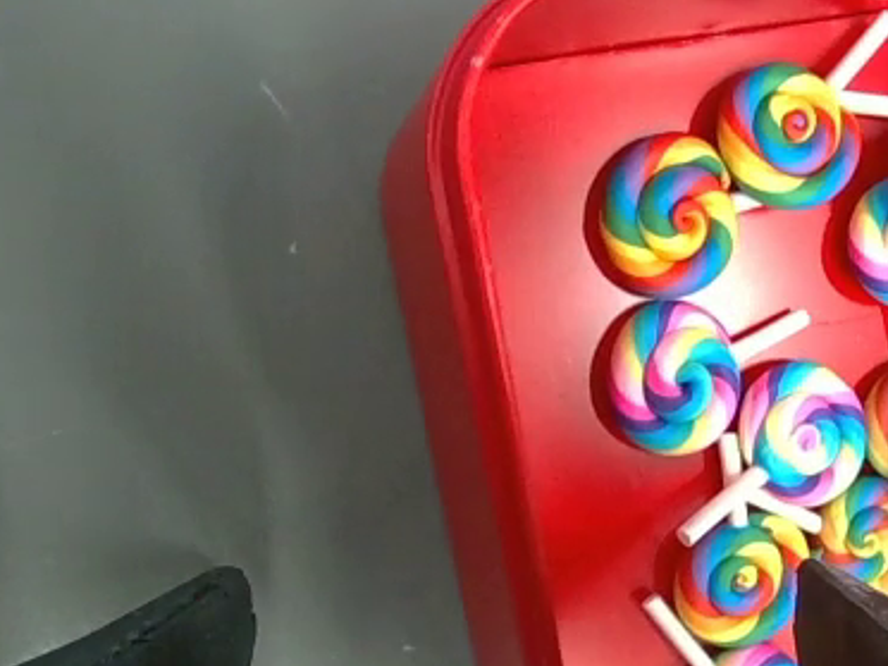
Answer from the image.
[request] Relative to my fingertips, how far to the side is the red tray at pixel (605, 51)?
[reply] Right 1.4 cm.
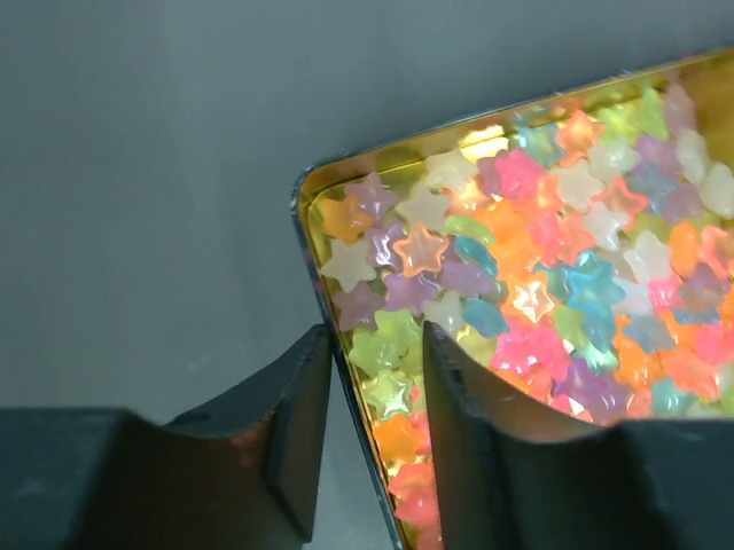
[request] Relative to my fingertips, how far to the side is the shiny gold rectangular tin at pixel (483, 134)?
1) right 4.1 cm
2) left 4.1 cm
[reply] 1)
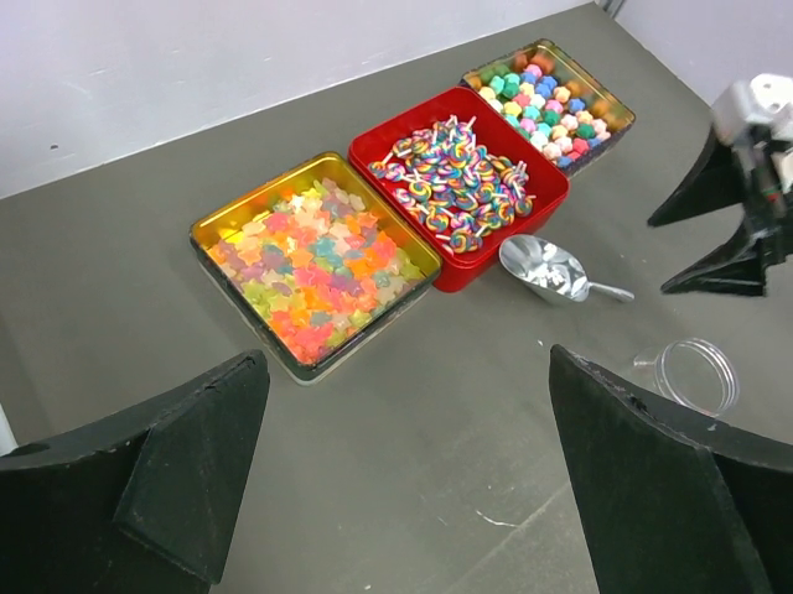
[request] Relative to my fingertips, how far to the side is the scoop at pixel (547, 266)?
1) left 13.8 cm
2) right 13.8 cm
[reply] 2)
